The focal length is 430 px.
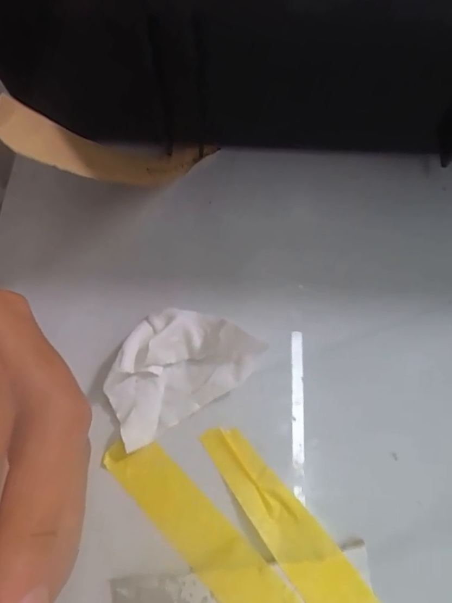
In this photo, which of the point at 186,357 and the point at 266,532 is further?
the point at 186,357

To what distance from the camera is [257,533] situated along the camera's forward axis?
0.15m

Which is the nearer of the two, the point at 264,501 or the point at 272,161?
the point at 264,501

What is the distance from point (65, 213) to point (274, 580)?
0.552ft

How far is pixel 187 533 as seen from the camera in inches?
6.09

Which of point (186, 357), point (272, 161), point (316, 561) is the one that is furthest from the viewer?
point (272, 161)

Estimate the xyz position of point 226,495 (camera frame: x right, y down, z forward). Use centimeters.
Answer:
(0.0, 7.2, 15.9)

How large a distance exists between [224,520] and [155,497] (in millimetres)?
27

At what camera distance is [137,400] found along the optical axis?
0.17 metres

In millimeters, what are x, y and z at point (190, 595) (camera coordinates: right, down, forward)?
(-12, 101, 146)

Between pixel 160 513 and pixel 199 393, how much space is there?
0.149 ft

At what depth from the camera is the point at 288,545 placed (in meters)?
0.15

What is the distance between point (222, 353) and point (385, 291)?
7.7 centimetres

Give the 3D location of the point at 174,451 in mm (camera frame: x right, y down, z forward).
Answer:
(-20, 58, 165)

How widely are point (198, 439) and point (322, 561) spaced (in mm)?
60

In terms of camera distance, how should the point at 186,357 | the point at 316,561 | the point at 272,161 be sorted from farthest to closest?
1. the point at 272,161
2. the point at 186,357
3. the point at 316,561

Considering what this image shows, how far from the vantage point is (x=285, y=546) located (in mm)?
151

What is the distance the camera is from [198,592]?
0.15 meters

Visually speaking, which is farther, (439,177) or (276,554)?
(439,177)

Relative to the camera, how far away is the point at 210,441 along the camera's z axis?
165 mm

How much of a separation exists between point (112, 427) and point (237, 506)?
0.06m

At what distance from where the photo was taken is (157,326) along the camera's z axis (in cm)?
17.2

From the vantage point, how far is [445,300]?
187 millimetres
